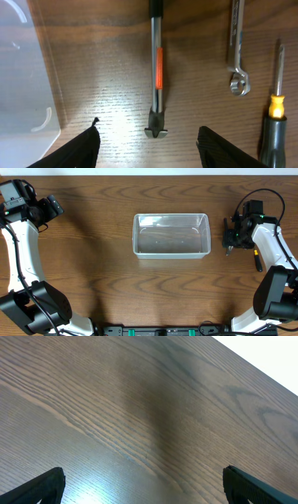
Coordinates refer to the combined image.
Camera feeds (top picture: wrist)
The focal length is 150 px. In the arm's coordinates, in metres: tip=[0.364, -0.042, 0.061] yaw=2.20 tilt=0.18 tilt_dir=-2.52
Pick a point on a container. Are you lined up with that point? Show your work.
Container: at (23, 79)
Where the gripper would land: (147, 98)
Offset right in the picture ~ -0.136 m
Offset up in the picture ~ 0.021 m
Picture right, in the arm's axes = (cos(yaw), sin(yaw)) = (cos(2.20), sin(2.20)) = (-0.589, 0.808)
Picture up, in the arm's axes = (-sin(yaw), cos(yaw)) = (-0.808, -0.589)
Move = offset right * picture right + offset up * picture up = -0.136 * (-0.589, 0.808) + 0.021 * (-0.808, -0.589) = (0.063, -0.122) m
New position = tip + move = (0.364, -0.042) + (0.063, -0.122) = (0.427, -0.164) m
Distance to move = sqrt(0.063**2 + (-0.122)**2) = 0.137 m
Lined up (within 0.02 m)? 0.137 >= 0.02, so no
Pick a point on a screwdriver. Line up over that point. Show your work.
Screwdriver: at (274, 118)
Where the gripper would land: (147, 98)
Offset right in the picture ~ 0.131 m
Offset up in the picture ~ -0.017 m
Picture right, in the arm's axes = (cos(yaw), sin(yaw)) = (cos(2.20), sin(2.20)) = (-0.589, 0.808)
Picture up, in the arm's axes = (-sin(yaw), cos(yaw)) = (-0.808, -0.589)
Move = offset right * picture right + offset up * picture up = 0.131 * (-0.589, 0.808) + (-0.017) * (-0.808, -0.589) = (-0.063, 0.116) m
New position = tip + move = (0.364, -0.042) + (-0.063, 0.116) = (0.301, 0.074) m
Distance to move = sqrt((-0.063)**2 + 0.116**2) = 0.132 m
Lined up to begin with (within 0.02 m)? 0.132 >= 0.02, so no
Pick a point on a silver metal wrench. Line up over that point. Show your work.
Silver metal wrench: at (237, 51)
Where the gripper would land: (147, 98)
Offset right in the picture ~ 0.082 m
Offset up in the picture ~ 0.052 m
Picture right, in the arm's axes = (cos(yaw), sin(yaw)) = (cos(2.20), sin(2.20)) = (-0.589, 0.808)
Picture up, in the arm's axes = (-sin(yaw), cos(yaw)) = (-0.808, -0.589)
Move = offset right * picture right + offset up * picture up = 0.082 * (-0.589, 0.808) + 0.052 * (-0.808, -0.589) = (-0.090, 0.036) m
New position = tip + move = (0.364, -0.042) + (-0.090, 0.036) = (0.274, -0.006) m
Distance to move = sqrt((-0.090)**2 + 0.036**2) = 0.097 m
Lined up to begin with (within 0.02 m)? 0.097 >= 0.02, so no
